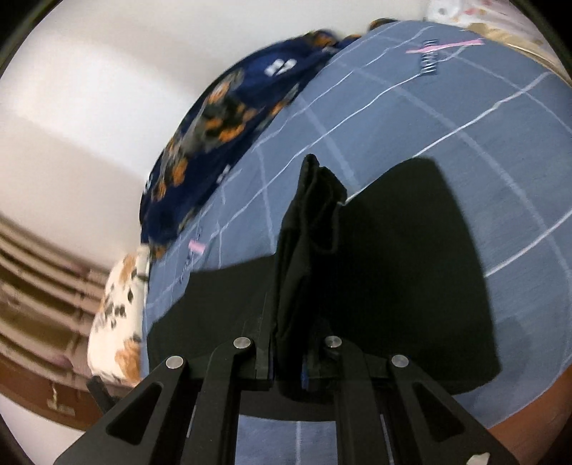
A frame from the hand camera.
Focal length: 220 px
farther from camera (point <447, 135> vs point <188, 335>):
Point <188, 335>
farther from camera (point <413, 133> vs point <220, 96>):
Point <220, 96>
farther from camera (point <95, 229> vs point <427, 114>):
Point <95, 229>
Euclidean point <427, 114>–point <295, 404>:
319 mm
